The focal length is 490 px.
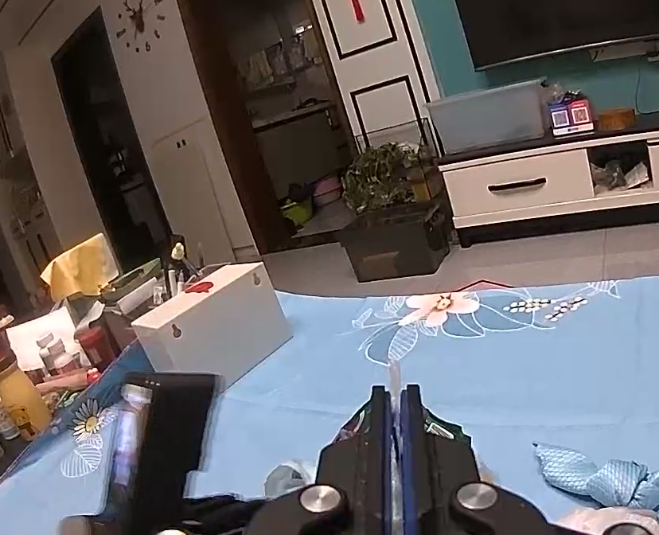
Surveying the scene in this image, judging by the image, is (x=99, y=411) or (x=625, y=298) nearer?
(x=625, y=298)

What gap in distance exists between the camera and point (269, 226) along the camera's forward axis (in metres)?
3.19

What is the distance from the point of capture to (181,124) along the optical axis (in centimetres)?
297.2

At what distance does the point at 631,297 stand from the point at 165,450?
49.1cm

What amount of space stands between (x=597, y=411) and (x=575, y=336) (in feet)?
0.40

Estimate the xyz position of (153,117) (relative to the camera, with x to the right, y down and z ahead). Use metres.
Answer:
(-1.214, -1.003, 3.071)

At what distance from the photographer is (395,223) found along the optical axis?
1.90m

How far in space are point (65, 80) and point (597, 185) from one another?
4047 mm

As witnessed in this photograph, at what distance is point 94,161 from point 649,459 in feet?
14.41

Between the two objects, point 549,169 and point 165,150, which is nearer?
point 549,169

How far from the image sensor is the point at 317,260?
2.66 m

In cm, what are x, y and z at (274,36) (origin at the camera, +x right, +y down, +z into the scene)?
(-44.2, -168.6, 331.5)

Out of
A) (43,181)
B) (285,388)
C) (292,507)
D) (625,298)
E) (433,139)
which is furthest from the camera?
(43,181)

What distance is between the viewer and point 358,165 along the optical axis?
2180 millimetres

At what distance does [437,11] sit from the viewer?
1.91m

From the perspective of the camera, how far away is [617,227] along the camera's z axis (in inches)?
64.61

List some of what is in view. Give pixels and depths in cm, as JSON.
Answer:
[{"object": "white box", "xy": [209, 322], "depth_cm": 59.9}]

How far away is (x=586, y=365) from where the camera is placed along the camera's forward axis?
1.305ft
